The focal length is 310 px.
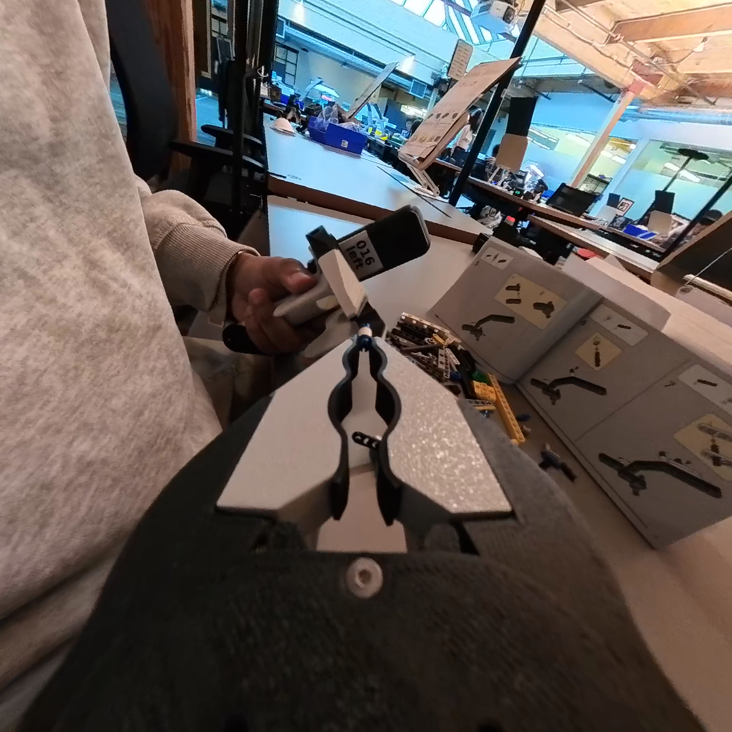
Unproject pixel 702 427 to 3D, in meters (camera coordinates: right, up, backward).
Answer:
(0.255, -0.047, -0.233)

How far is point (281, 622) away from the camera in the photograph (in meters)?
0.045

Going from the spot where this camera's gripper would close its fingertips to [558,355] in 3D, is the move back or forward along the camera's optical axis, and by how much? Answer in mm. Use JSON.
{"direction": "forward", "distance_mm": 182}

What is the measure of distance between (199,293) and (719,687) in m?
0.434

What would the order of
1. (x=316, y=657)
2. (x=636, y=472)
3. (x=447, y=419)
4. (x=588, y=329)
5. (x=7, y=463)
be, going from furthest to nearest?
(x=588, y=329)
(x=636, y=472)
(x=7, y=463)
(x=447, y=419)
(x=316, y=657)

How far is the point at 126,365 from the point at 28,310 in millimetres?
41

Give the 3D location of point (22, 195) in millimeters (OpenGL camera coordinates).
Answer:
(-153, 76, -137)

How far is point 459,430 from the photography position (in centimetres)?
8.3

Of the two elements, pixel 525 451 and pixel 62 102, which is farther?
pixel 525 451

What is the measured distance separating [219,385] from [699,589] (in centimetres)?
41.0

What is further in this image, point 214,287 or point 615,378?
point 615,378

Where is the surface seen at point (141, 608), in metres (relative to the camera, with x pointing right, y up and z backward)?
(-0.036, -0.039, -0.050)

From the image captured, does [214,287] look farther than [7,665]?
Yes

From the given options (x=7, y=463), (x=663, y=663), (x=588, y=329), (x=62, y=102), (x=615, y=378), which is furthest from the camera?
(x=588, y=329)

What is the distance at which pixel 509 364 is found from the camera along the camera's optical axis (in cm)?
35.2

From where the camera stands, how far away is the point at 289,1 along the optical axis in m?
4.289

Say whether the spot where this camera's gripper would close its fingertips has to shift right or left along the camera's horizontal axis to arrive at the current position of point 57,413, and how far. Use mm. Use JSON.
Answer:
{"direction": "left", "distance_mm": 126}

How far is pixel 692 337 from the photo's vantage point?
25.6cm

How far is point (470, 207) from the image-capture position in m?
3.514

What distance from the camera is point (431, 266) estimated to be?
2.100ft

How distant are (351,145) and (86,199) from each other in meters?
2.038

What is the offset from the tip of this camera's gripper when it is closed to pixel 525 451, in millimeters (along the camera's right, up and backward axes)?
(149, -94, -133)

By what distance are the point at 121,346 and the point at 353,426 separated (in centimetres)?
16.0

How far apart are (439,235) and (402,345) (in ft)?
2.214

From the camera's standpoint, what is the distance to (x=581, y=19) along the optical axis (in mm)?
4737

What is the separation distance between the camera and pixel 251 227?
2.477 ft

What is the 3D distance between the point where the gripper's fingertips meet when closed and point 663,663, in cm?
25.5
